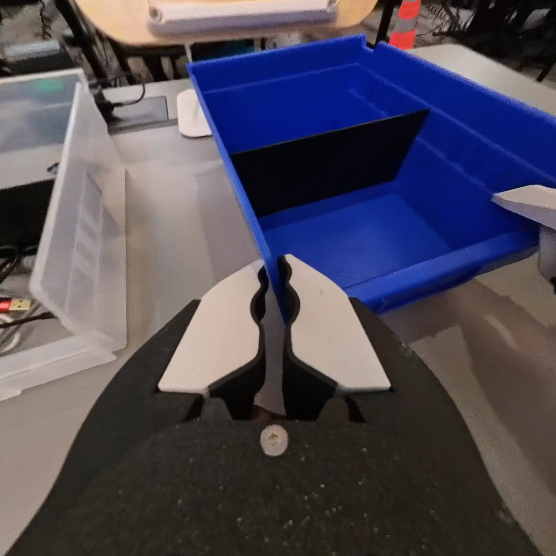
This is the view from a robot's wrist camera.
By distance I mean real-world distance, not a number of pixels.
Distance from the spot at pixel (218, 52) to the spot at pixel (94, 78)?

117.3 cm

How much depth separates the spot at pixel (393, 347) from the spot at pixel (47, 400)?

10.3 cm

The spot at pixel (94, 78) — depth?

199.1 cm

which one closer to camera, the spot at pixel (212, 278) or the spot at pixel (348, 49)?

The spot at pixel (212, 278)

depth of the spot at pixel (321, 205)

26.5 cm

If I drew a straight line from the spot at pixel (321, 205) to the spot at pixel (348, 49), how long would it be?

18.9 cm

